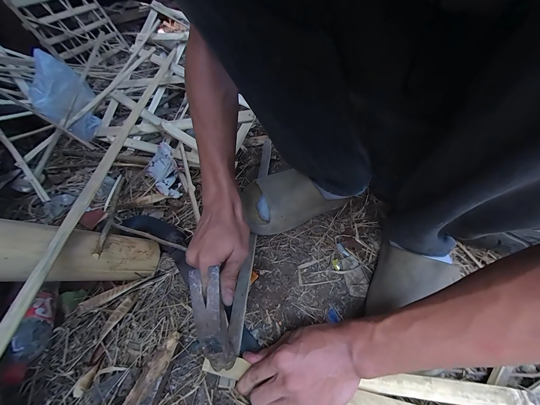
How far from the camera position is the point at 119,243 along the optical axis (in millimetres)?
388

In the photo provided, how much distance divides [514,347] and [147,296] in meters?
0.44

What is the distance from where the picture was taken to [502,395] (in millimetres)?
250

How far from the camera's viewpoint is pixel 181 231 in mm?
485

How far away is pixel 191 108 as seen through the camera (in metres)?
0.33

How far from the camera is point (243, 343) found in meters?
0.32

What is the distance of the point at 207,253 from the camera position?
0.28 m

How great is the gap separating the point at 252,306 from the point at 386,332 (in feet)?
0.61

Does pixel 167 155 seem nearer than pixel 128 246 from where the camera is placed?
No

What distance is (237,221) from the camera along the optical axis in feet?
1.04

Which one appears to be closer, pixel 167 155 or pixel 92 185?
pixel 92 185

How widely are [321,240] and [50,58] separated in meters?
0.74

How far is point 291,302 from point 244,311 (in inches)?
2.79

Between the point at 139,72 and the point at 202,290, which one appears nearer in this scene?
the point at 202,290

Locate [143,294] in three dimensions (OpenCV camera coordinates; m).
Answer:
(-0.212, 0.154, 0.393)

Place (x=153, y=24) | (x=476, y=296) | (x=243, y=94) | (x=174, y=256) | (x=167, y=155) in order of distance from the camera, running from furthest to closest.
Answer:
(x=153, y=24)
(x=167, y=155)
(x=174, y=256)
(x=243, y=94)
(x=476, y=296)

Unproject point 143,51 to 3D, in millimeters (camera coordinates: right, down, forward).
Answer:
(-394, -470, 733)

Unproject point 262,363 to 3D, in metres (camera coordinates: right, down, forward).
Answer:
(-0.009, 0.184, 0.267)

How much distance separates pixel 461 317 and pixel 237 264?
221mm

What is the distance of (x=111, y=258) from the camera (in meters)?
0.37

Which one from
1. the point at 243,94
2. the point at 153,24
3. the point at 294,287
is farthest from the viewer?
the point at 153,24

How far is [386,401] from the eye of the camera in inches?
9.98

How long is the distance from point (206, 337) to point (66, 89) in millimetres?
699
